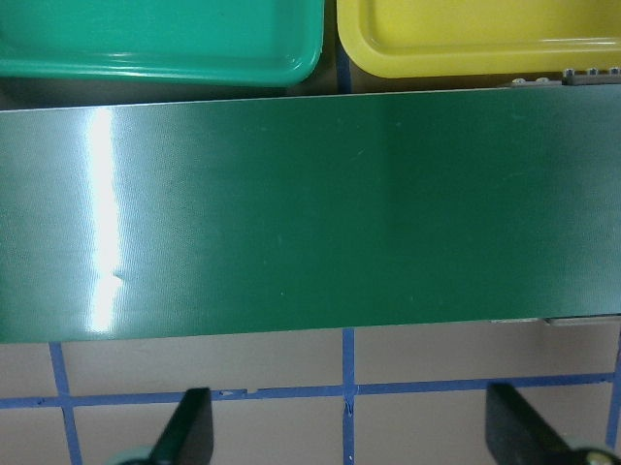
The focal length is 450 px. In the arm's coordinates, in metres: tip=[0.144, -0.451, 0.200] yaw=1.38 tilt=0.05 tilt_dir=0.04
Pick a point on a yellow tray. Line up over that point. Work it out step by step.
Yellow tray: pixel (393, 38)
Going straight down, the gripper lands at: (328, 286)
Offset right in the image ≈ 0.052 m
Offset up in the image ≈ 0.168 m
Image right, in the arm's axes = (cos(yaw), sin(yaw)) = (cos(1.38), sin(1.38)) = (0.190, 0.982)
Image up, in the arm's axes = (-sin(yaw), cos(yaw)) = (-0.982, 0.190)
Move = offset right * image right + offset up * image up = 0.052 * (0.190, 0.982) + 0.168 * (-0.982, 0.190) = (-0.155, 0.083) m
Goal = tip + move = (0.144, -0.451) + (-0.155, 0.083) = (-0.011, -0.368) m
Distance to move = sqrt((-0.155)^2 + 0.083^2) = 0.176 m
Lined up already (within 0.02 m)? 0.176 >= 0.02, so no
